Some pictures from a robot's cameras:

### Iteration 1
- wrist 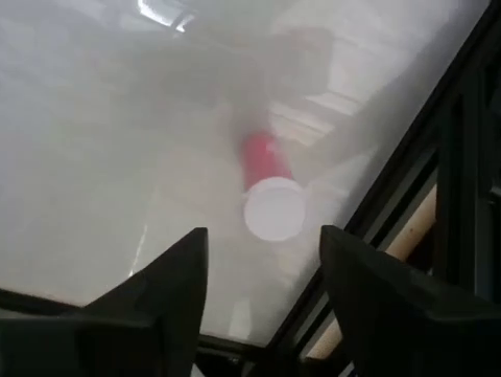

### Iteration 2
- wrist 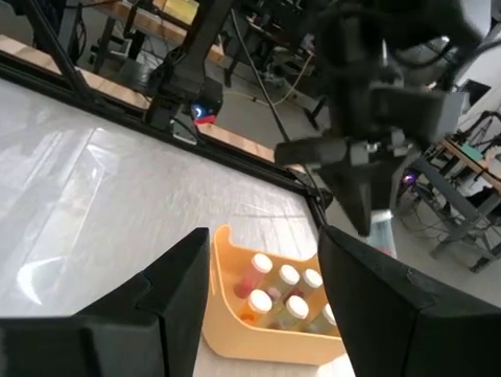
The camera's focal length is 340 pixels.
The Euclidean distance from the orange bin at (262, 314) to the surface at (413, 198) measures 3934 mm.
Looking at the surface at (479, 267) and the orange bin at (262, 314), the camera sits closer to the orange bin at (262, 314).
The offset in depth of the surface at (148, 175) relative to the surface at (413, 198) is -3303 mm.
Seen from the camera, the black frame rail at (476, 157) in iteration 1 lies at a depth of 140 mm.
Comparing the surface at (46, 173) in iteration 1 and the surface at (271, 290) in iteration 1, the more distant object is the surface at (271, 290) in iteration 1.
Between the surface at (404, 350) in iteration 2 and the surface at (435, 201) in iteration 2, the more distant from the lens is the surface at (435, 201) in iteration 2.
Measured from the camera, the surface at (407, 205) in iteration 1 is 194 mm away.
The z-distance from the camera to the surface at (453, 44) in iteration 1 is 165 mm.
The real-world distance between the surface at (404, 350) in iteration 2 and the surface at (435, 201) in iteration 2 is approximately 4018 mm.
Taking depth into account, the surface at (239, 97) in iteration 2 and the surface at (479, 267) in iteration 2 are 3099 mm apart.
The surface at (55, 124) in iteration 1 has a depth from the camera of 188 mm.
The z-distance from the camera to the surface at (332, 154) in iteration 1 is 197 mm.
